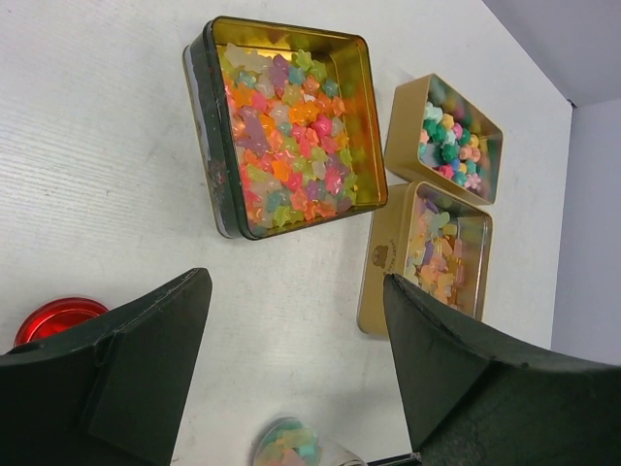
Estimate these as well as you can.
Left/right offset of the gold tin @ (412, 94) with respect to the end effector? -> Right by 12.5 centimetres.
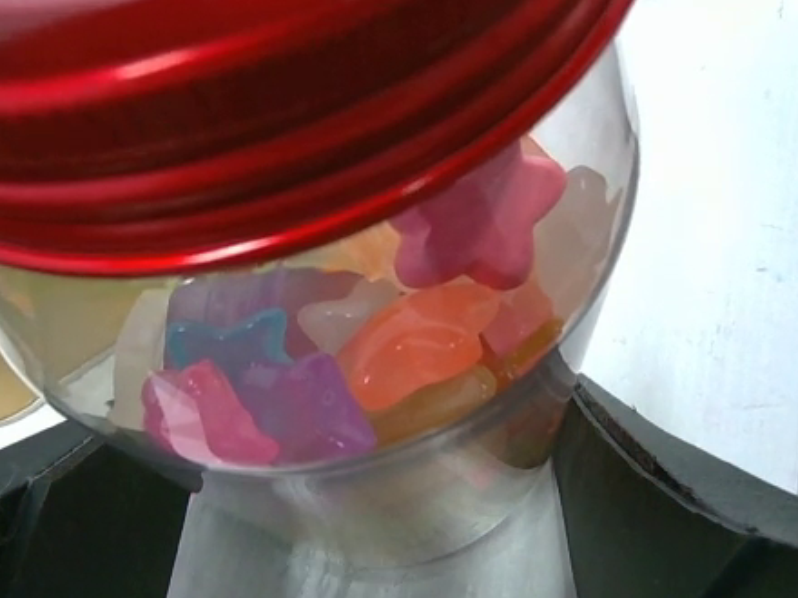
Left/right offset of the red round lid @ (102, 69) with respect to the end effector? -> Left by 1.2 centimetres.
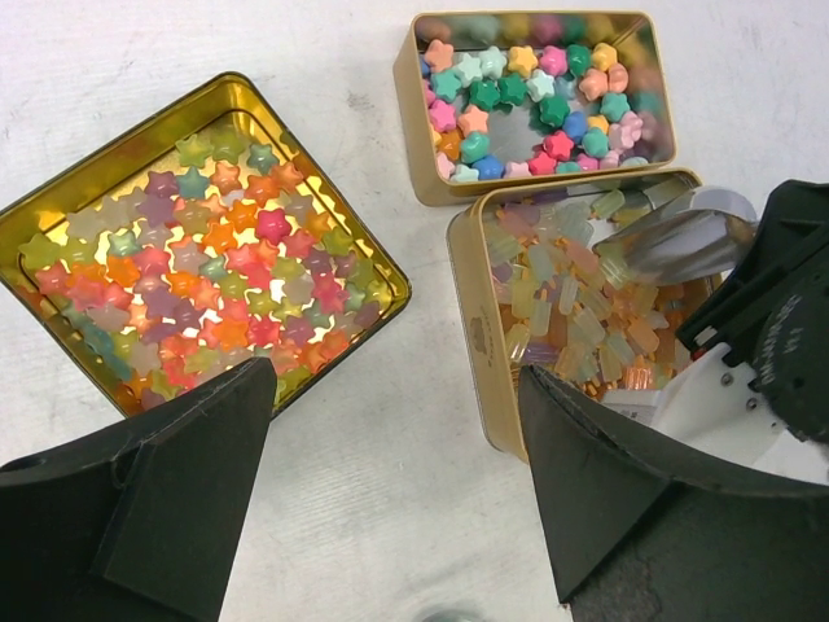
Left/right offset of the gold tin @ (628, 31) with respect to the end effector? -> Right by 16.8 centimetres.
